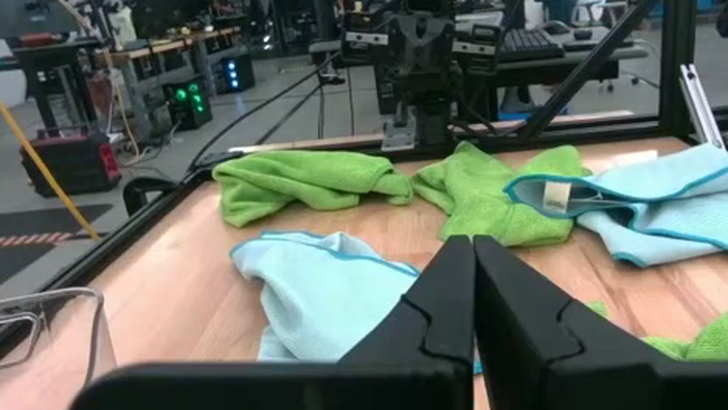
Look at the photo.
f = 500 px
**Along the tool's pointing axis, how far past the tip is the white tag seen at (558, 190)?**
390 mm

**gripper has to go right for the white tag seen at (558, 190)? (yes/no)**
yes

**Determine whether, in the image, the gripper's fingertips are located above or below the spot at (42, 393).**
above

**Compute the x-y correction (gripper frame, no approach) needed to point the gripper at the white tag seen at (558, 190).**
126 mm right; 139 mm down

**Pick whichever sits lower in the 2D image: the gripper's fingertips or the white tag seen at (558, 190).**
the gripper's fingertips

